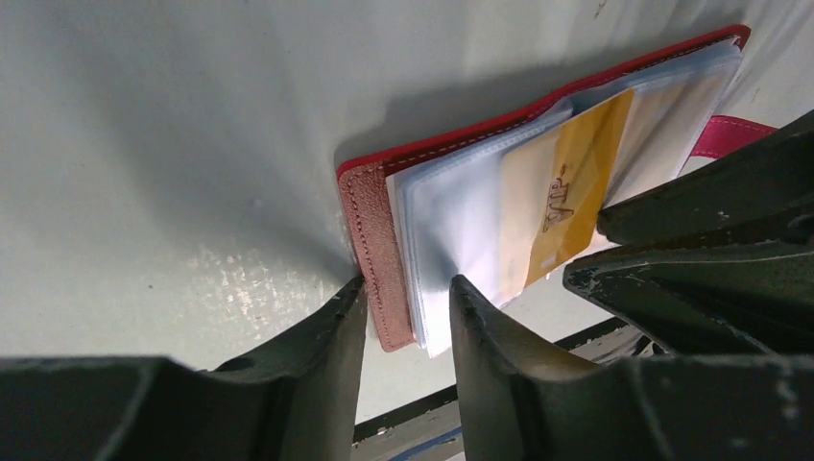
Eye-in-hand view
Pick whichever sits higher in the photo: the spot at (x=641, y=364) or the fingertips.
the fingertips
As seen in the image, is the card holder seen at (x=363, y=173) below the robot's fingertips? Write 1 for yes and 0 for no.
0
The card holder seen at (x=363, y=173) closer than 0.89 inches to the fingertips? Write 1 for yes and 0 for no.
0
